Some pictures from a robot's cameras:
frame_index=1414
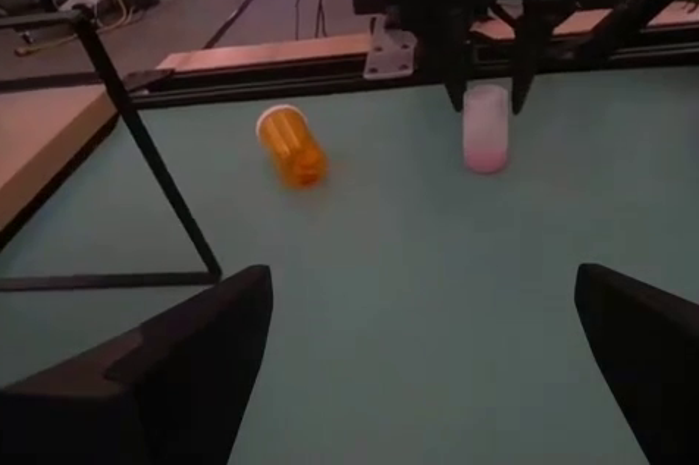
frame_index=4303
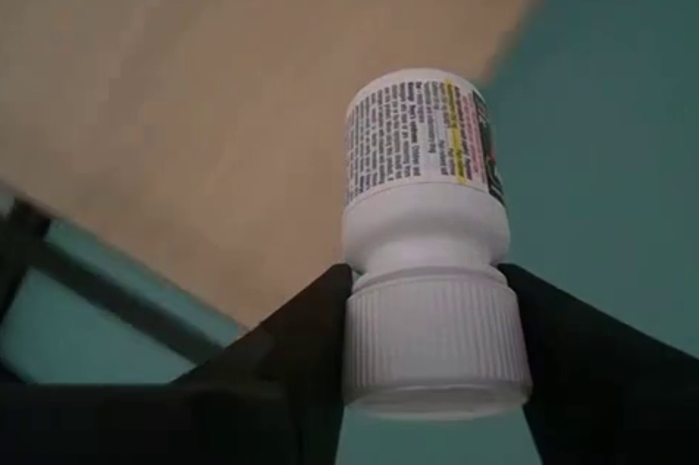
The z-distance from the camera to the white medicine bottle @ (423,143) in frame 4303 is 96 millimetres.
